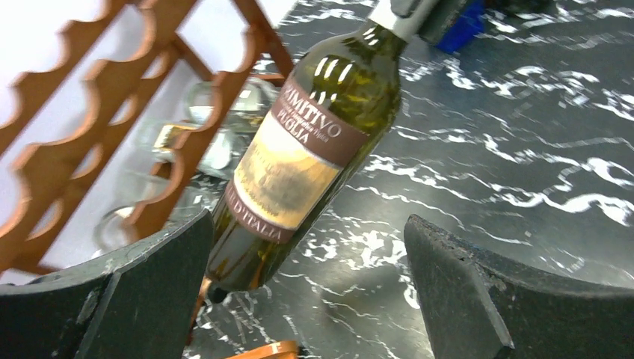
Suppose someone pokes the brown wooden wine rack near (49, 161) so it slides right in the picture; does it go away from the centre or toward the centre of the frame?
Toward the centre

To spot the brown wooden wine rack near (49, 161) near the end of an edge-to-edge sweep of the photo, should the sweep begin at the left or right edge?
Right

